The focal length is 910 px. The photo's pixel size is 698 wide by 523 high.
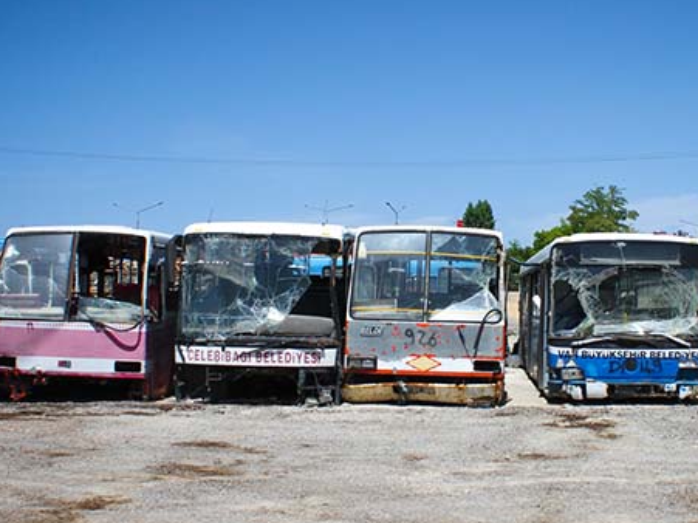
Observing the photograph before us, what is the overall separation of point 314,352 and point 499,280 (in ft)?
9.79

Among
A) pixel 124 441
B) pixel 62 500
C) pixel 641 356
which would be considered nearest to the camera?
pixel 62 500

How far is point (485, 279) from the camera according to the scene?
1371cm

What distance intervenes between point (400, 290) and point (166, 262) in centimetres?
379

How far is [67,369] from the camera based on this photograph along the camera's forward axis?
13.9 meters

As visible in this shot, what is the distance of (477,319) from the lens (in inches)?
528

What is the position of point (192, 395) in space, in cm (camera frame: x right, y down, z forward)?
(-248, 216, 1498)

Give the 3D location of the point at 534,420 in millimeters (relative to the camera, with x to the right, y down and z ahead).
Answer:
(2587, 2216, 12393)

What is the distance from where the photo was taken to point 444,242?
45.2ft

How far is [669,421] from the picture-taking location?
11953 mm

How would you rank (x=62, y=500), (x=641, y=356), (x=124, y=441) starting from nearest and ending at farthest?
(x=62, y=500) → (x=124, y=441) → (x=641, y=356)

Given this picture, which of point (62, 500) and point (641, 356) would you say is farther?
point (641, 356)

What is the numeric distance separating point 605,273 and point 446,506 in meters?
7.27

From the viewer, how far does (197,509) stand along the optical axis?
24.6 feet

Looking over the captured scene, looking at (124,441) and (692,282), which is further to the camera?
(692,282)

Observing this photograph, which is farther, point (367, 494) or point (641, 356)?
point (641, 356)

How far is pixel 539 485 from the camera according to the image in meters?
8.23

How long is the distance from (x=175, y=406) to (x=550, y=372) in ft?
18.5

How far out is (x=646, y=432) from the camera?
1117 cm

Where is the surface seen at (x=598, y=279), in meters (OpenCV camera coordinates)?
(3.87, 0.28, 13.74)

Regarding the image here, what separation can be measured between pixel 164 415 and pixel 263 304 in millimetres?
2212

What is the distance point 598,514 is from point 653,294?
7.25 metres

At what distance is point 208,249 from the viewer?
14.1 meters
